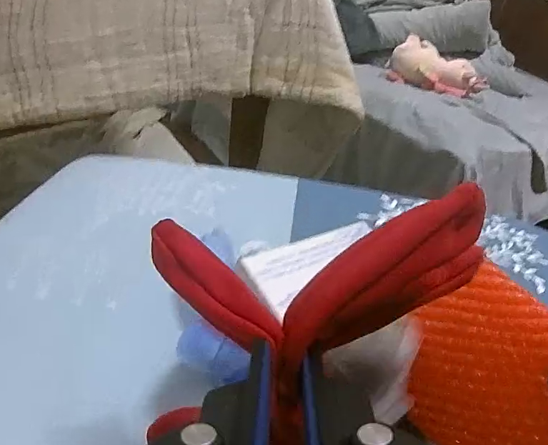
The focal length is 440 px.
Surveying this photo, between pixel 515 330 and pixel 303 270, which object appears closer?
pixel 515 330

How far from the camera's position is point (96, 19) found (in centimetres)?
51.0

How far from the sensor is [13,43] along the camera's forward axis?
1.530 ft

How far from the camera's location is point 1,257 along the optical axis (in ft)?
1.059

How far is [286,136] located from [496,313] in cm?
60.5

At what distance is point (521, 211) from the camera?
1084mm

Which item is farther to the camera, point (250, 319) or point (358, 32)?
point (358, 32)

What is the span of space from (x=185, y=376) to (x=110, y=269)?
12.1 centimetres

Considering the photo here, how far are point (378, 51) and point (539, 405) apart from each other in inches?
66.34

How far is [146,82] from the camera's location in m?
0.588

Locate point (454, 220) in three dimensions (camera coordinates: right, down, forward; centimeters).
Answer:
(4.8, -0.1, 11.1)

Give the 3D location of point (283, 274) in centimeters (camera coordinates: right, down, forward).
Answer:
(0.5, 2.7, 23.2)

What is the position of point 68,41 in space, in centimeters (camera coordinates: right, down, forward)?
(-27.3, -24.3, 50.5)

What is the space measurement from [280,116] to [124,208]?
39.8cm

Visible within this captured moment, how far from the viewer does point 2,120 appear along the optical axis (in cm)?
50.7

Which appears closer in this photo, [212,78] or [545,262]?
[545,262]

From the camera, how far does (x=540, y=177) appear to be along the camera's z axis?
1079 mm

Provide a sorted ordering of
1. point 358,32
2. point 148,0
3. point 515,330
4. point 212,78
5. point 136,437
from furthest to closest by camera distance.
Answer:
point 358,32, point 212,78, point 148,0, point 136,437, point 515,330

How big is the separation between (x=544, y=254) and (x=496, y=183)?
1.997 ft

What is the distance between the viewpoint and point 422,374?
0.625 ft

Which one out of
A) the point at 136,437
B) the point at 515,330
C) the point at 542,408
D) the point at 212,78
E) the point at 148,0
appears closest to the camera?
the point at 542,408

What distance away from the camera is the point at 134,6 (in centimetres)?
52.7

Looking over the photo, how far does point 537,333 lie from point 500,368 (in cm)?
2.3
